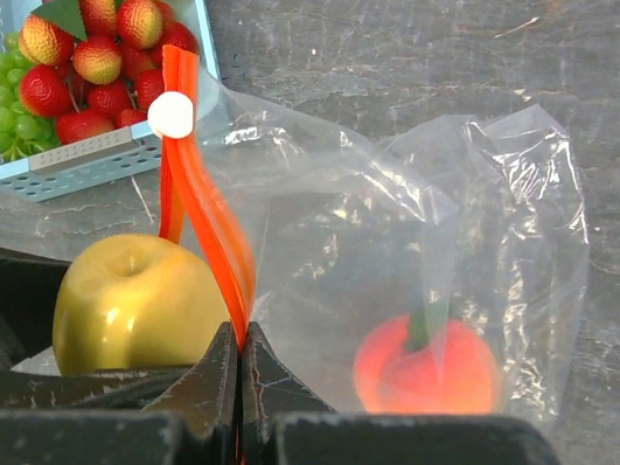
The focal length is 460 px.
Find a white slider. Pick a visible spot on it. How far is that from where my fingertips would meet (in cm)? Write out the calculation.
Where the fingertips would meet: pixel (240, 327), depth ≈ 14.9 cm
White slider: pixel (172, 110), depth ≈ 15.8 cm
Ahead = object depth - fingertip depth = 15.8 - 14.9 = 0.9 cm
Right of the fingertips ≈ -2.4 cm
Down from the fingertips ≈ -7.4 cm
Total distance = √(ahead² + right² + down²) = √(0.9² + (-2.4)² + (-7.4)²) = 7.8 cm
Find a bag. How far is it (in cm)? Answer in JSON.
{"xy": [408, 269], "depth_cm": 33.0}
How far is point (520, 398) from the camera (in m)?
0.311
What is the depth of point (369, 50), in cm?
37.0
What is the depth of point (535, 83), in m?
0.340
